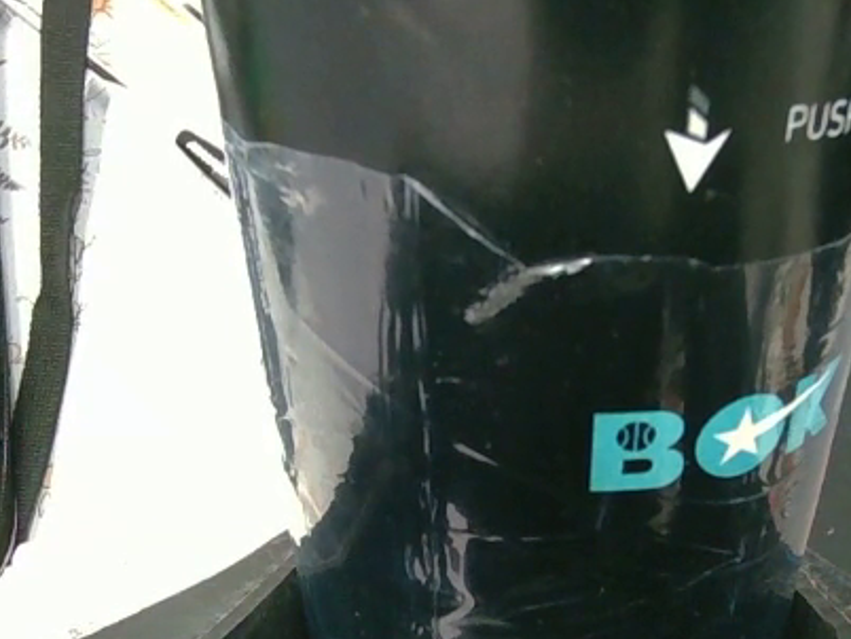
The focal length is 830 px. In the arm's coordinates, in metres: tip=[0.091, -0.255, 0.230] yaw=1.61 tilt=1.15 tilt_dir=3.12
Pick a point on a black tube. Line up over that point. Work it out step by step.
Black tube: at (528, 229)
Where the gripper would land: (543, 527)
Offset right in the picture ≈ -0.013 m
Offset up in the picture ≈ 0.008 m
Picture right, in the arm's axes = (cos(yaw), sin(yaw)) = (cos(1.61), sin(1.61)) = (-0.039, 0.999)
Picture up, in the arm's axes = (-sin(yaw), cos(yaw)) = (-0.999, -0.039)
Move = offset right · picture right + offset up · picture up = -0.013 · (-0.039, 0.999) + 0.008 · (-0.999, -0.039) = (-0.007, -0.013) m
New position = tip + move = (0.091, -0.255) + (-0.007, -0.013) = (0.084, -0.268) m
Distance to move = √((-0.007)² + (-0.013)²) = 0.015 m
Already lined up (within 0.02 m)? 0.015 < 0.02, so yes
